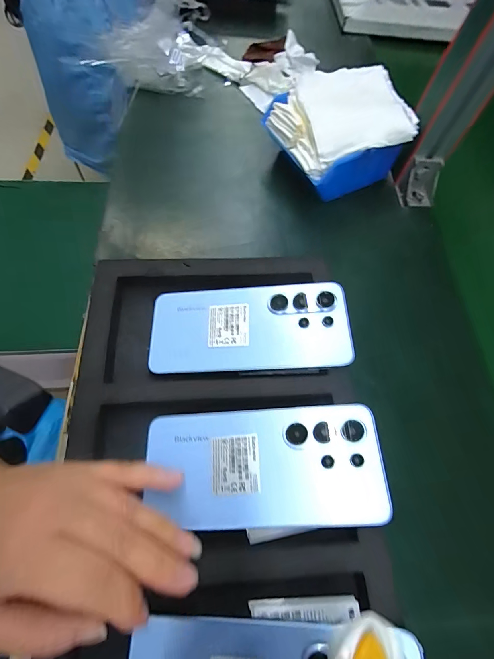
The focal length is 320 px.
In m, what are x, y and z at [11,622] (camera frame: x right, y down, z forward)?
(-0.109, 0.136, 0.147)

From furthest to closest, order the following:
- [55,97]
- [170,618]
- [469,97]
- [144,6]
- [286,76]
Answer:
[55,97], [286,76], [144,6], [469,97], [170,618]

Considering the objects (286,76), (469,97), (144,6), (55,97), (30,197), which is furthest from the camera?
(55,97)

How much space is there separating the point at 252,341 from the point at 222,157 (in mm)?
270

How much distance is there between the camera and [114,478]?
0.614 ft

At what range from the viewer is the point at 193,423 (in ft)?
0.804

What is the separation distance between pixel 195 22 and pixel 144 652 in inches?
27.18

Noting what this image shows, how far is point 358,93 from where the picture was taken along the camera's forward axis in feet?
1.123

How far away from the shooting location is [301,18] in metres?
0.580

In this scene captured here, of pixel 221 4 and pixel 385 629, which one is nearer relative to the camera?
pixel 385 629

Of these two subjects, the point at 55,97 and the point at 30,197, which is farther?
the point at 55,97

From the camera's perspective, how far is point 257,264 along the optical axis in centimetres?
30.3

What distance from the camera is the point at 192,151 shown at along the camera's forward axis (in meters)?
0.412

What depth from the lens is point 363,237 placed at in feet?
1.223

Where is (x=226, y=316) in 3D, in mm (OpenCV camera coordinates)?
(-18, -12, 281)

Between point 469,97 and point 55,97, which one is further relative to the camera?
point 55,97

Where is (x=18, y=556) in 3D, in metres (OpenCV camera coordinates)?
(-0.100, 0.099, 0.139)

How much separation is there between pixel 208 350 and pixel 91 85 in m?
0.815

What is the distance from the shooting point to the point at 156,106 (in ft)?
1.471

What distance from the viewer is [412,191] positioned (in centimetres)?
39.5

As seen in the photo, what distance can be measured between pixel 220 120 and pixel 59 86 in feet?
2.112

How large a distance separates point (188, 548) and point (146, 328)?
6.89 inches
